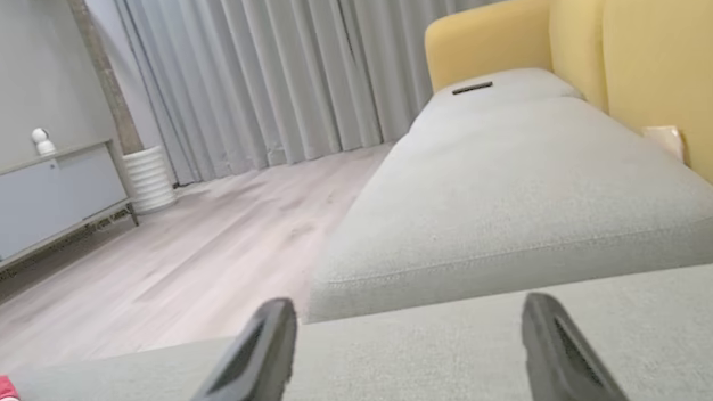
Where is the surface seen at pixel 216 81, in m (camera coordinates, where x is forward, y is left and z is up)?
(4.031, 0.938, 0.795)

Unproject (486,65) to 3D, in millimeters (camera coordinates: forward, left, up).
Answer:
(2822, -645, 659)

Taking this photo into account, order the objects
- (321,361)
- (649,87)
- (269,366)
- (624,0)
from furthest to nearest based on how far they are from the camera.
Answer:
1. (624,0)
2. (649,87)
3. (321,361)
4. (269,366)

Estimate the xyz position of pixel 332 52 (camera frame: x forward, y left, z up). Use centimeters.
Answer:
(382.7, 15.1, 94.8)

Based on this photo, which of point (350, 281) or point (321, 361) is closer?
point (321, 361)

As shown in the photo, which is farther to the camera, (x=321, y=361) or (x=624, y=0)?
(x=624, y=0)

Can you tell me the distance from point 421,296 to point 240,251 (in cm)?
159.8

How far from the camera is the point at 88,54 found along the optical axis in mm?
3683

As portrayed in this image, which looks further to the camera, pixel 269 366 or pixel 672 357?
pixel 672 357

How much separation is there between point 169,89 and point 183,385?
3.97 meters

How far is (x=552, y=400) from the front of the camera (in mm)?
83

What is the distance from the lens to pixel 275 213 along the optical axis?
2.65 m

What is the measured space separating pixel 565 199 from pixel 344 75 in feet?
10.73

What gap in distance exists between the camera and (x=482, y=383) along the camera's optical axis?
1.080ft

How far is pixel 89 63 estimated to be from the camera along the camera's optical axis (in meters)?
3.69

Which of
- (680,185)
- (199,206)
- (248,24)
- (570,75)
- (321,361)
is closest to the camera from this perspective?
(321,361)

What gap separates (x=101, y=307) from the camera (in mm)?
1952

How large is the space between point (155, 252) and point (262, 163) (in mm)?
1683

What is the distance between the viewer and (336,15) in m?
3.76

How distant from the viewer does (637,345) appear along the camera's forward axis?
1.085ft

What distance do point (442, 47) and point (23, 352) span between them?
7.264ft

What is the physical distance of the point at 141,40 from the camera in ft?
13.39

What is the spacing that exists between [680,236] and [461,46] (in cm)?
238.3
